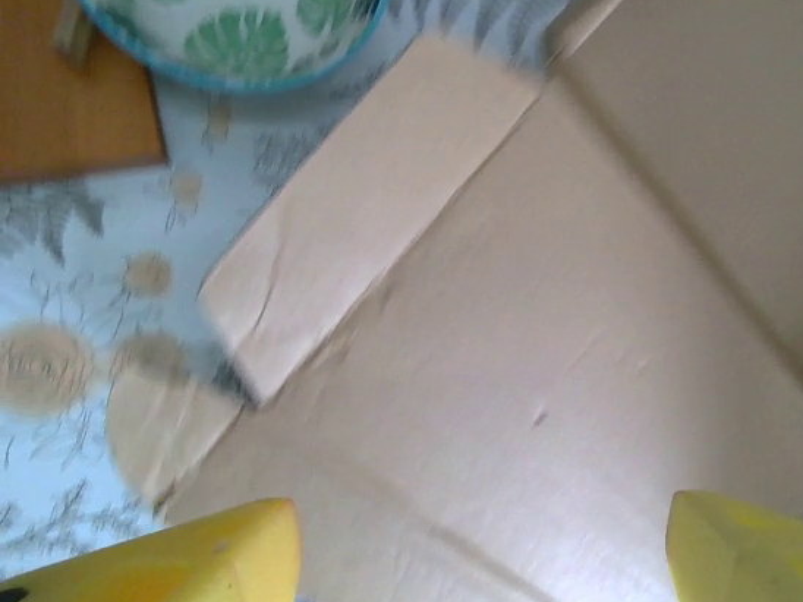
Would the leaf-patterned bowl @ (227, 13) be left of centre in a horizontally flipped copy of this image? no
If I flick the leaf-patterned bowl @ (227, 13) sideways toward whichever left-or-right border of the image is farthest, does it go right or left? right
